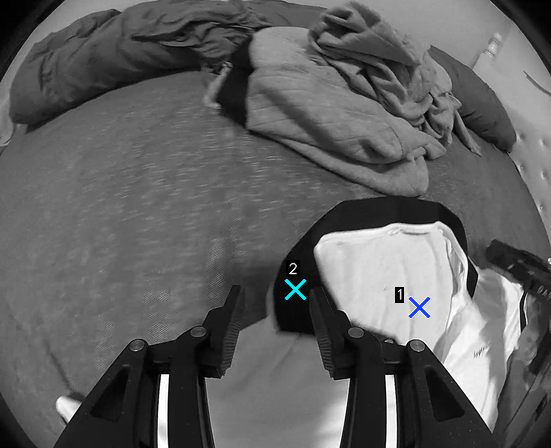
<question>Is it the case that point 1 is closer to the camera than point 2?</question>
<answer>no</answer>
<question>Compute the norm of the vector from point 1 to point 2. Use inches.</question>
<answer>5.4 inches</answer>
